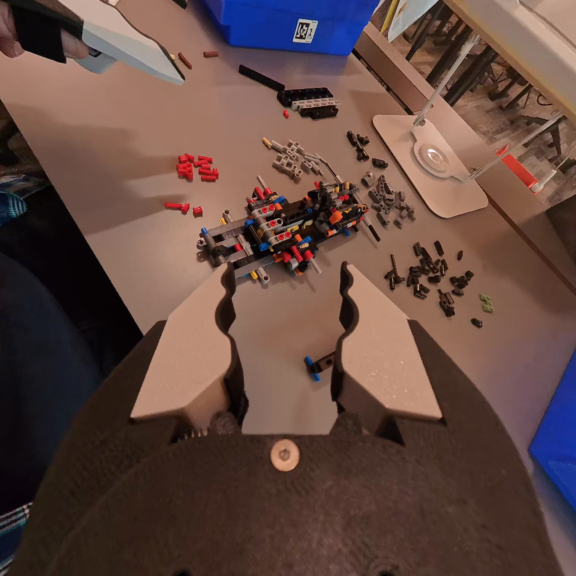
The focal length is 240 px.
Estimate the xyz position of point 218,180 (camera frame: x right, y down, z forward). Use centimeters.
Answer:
(-7.9, -12.2, 27.6)

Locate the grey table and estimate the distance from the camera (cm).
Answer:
(124,124), 26.4 cm

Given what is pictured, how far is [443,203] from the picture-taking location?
1.296ft

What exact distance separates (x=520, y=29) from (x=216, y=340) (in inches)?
17.53

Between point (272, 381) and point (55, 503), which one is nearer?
point (55, 503)

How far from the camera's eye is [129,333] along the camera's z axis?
0.262 m

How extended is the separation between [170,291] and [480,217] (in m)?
0.502

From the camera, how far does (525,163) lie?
2579 mm

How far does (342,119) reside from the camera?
0.401 m

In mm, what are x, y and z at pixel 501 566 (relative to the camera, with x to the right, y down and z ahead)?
(33, 43, 37)

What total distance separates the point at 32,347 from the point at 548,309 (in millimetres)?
634

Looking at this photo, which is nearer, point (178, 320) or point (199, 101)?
point (178, 320)

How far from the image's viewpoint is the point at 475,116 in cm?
263.8

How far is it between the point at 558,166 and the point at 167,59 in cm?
443.1

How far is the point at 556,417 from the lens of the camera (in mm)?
278

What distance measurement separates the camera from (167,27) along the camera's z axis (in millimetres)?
348

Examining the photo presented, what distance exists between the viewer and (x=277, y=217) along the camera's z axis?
254mm

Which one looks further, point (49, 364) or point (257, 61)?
point (257, 61)
